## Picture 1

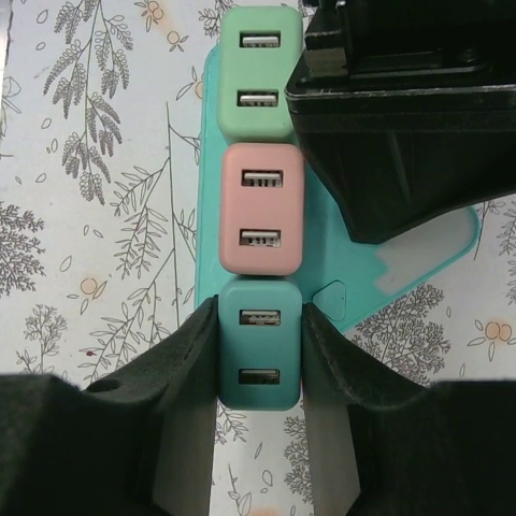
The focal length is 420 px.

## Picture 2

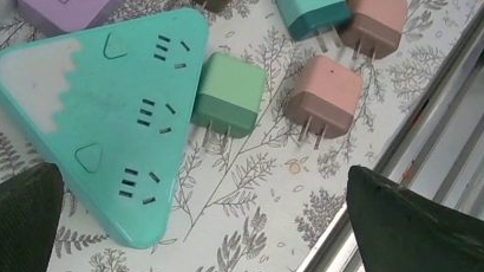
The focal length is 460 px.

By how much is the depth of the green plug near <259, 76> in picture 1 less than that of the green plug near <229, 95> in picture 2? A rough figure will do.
7 inches
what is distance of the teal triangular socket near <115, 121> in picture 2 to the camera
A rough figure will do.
10 inches
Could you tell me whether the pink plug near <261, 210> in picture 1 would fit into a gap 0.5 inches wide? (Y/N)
N
